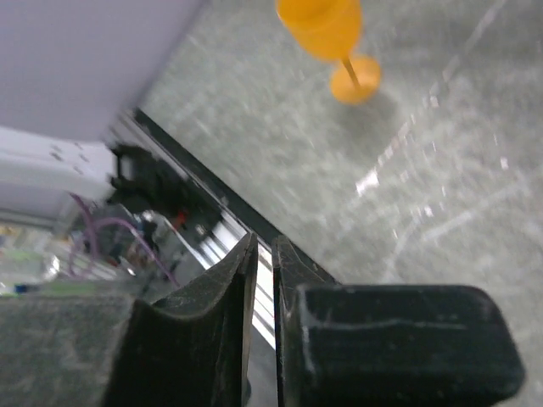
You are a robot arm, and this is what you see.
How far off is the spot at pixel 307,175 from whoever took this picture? approx. 0.477 m
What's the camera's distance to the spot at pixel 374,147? approx. 0.441 m
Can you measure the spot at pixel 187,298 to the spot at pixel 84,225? approx. 0.736 m
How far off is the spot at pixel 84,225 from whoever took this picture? approx. 0.703 m
